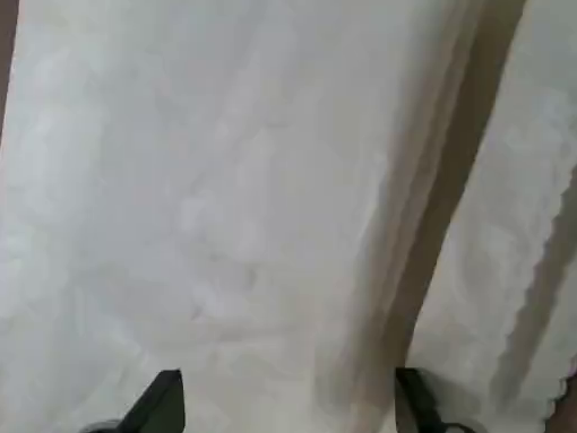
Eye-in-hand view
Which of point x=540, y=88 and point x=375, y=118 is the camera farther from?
That would be point x=375, y=118.

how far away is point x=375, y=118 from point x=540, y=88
Roughly 0.057 m in a straight line.

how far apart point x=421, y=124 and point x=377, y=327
About 0.074 m.

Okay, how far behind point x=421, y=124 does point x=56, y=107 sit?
Close to 0.156 m.

